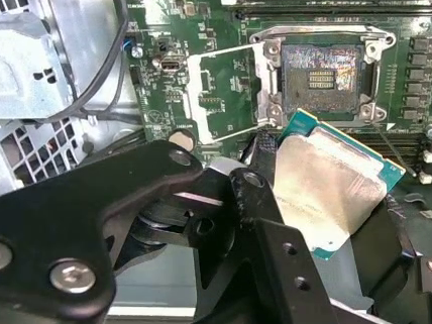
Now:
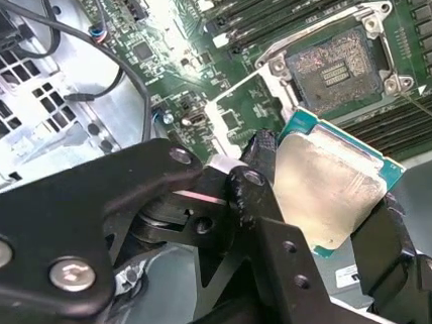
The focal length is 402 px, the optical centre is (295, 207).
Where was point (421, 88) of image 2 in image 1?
[390, 124]
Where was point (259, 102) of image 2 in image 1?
[239, 76]
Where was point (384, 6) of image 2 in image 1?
[388, 38]
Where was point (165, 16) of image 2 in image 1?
out of view
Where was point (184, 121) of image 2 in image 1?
[154, 62]
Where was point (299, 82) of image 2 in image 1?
[285, 73]
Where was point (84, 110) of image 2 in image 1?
[39, 1]
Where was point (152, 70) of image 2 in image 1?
out of view
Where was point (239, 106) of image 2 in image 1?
[217, 71]
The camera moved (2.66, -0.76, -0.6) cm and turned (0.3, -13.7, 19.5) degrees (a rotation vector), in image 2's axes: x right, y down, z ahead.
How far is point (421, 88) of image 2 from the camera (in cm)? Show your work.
In image 1: (390, 124)
Lens distortion: small
With the camera's turn undone = (390, 124) rotated by (-0.3, 13.7, -19.5) degrees = (460, 73)
Parallax in x = 460 − 421 = 39 px
Pixels from centre = 460 − 295 = 165 px
Depth = (focal length × move right − pixels from centre × move ahead) ÷ parallax = (402 × 2.66 − 165 × (-0.6)) ÷ 39 = (1069.32 − (-99)) ÷ 39 = 1168.32 ÷ 39 = 30.0 cm
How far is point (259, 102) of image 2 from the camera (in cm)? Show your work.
In image 1: (239, 76)
Lens distortion: small
With the camera's turn undone = (239, 76) rotated by (-0.3, 13.7, -19.5) degrees = (294, 90)
Parallax in x = 294 − 259 = 35 px
Pixels from centre = 294 − 295 = -1 px
Depth = (focal length × move right − pixels from centre × move ahead) ÷ parallax = (402 × 2.66 − (-1) × (-0.6)) ÷ 35 = (1069.32 − 0.6) ÷ 35 = 1068.72 ÷ 35 = 30.5 cm
